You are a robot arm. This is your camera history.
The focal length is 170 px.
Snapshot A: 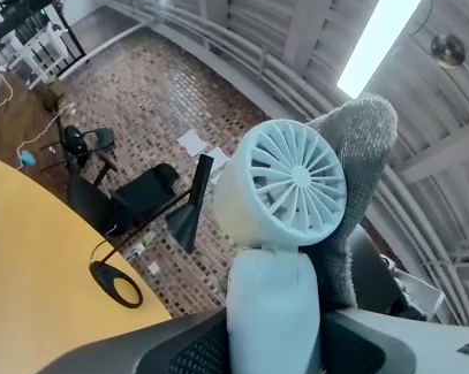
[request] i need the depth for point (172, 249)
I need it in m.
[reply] 1.58
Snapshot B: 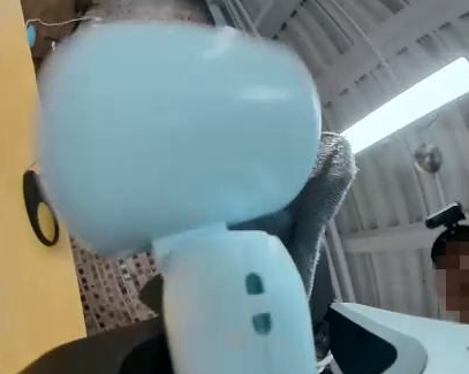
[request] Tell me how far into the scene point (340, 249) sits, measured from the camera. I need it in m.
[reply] 1.52
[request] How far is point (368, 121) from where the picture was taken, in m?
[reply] 0.96
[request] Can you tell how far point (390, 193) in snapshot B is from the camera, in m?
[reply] 1.29
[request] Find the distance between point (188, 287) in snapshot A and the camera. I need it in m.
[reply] 1.46
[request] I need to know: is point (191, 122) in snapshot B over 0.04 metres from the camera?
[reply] Yes
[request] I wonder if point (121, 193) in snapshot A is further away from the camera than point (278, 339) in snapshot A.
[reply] Yes
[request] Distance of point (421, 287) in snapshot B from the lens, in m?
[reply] 0.95
